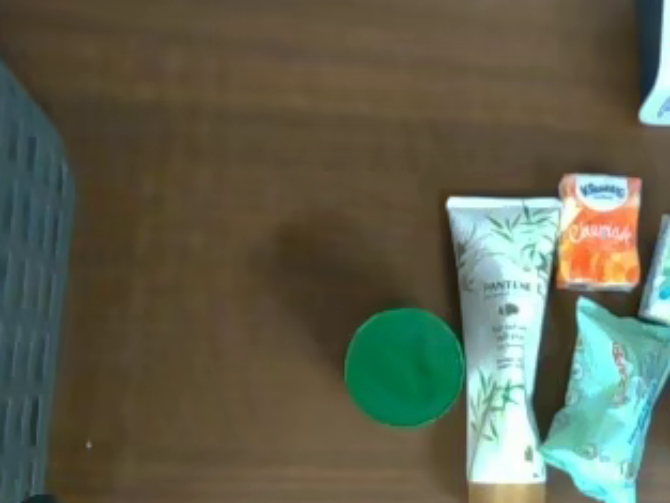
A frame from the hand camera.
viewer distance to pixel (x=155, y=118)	504 mm.
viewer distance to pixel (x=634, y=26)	496 mm.
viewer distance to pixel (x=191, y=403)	464 mm.
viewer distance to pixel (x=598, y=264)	440 mm.
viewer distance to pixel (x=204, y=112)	503 mm.
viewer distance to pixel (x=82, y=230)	491 mm.
